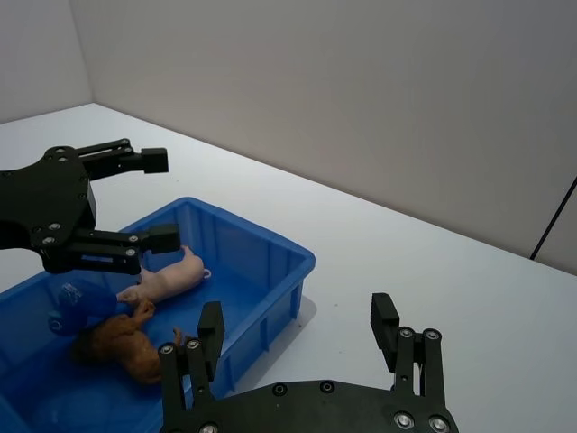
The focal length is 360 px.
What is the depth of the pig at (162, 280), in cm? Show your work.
Physical size: about 8.5 cm
Edge pixels: (124, 303), (200, 259)
Apparent size = sqrt((200 - 124)^2 + (303 - 259)^2) = 88 px
Depth = focal length * physical size / apparent size = 360 * 8.5 / 88 = 34.8 cm
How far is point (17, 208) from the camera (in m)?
0.19
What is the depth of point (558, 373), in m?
0.32
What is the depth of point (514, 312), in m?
0.38
